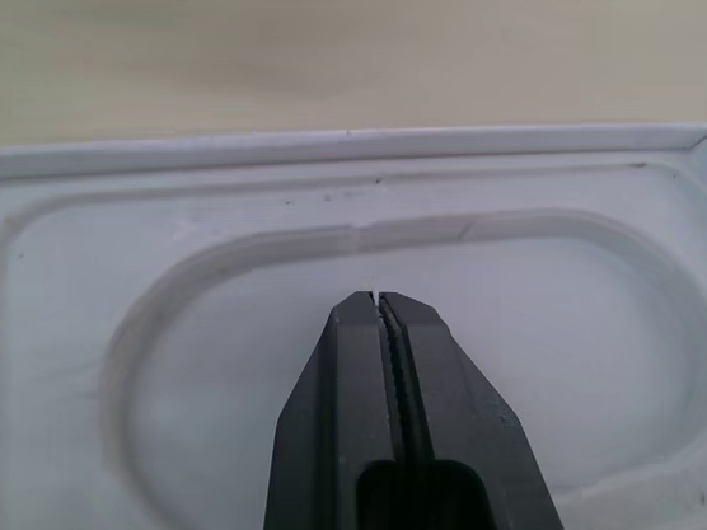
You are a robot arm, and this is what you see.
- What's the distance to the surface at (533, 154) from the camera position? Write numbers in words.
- five inches
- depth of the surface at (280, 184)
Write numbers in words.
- four inches
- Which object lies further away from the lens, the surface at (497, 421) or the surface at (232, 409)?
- the surface at (232, 409)
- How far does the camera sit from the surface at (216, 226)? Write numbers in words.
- four inches
